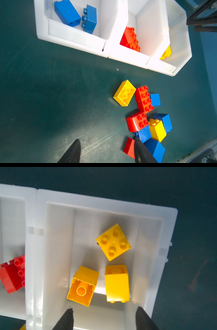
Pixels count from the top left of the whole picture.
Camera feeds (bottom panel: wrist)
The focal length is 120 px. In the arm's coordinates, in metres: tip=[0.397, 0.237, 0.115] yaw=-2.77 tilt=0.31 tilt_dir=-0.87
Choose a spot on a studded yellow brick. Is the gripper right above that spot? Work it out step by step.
Studded yellow brick: at (113, 242)
Spot straight below the gripper: (105, 278)
Offset right in the picture ≈ 0.010 m
Offset up in the picture ≈ 0.048 m
Picture right, in the arm's axes = (cos(yaw), sin(yaw)) = (cos(-2.77), sin(-2.77)) = (-0.932, -0.363)
Picture up, in the arm's axes = (-sin(yaw), cos(yaw)) = (0.363, -0.932)
Move = offset right × picture right + offset up × picture up = 0.010 × (-0.932, -0.363) + 0.048 × (0.363, -0.932) = (0.008, -0.048) m
Goal = tip + move = (0.397, 0.237) + (0.008, -0.048) = (0.405, 0.189) m
Distance to move = √(0.008² + (-0.048)²) = 0.049 m
Lined up (within 0.02 m)? 0.049 ≥ 0.02, so no
